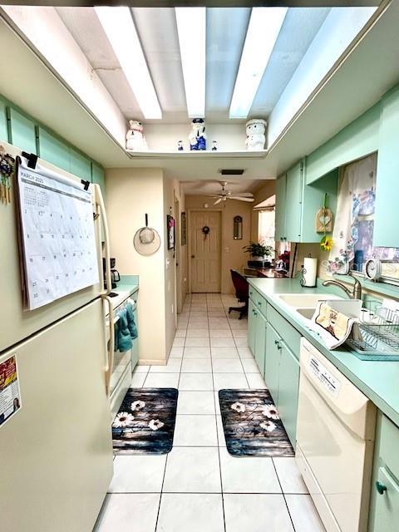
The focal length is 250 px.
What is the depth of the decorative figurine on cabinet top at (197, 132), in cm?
218.8
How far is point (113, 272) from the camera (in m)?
2.623
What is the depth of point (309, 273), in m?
2.480
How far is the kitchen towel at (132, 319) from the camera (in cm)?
217.6
